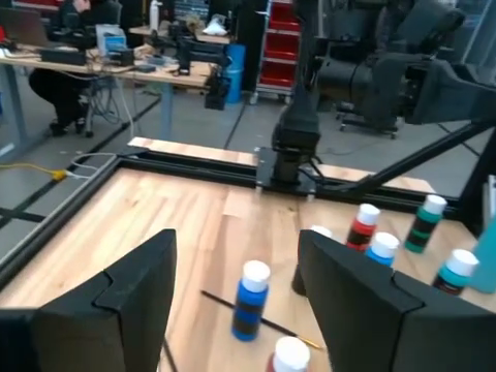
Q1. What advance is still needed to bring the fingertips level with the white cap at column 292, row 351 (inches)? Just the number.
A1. 4.5

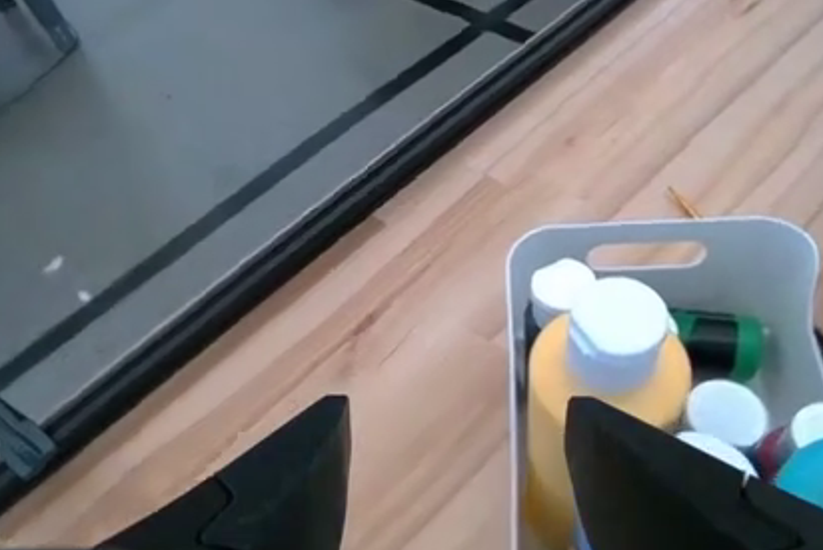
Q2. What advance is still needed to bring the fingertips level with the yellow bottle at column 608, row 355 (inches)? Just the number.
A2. 2.6

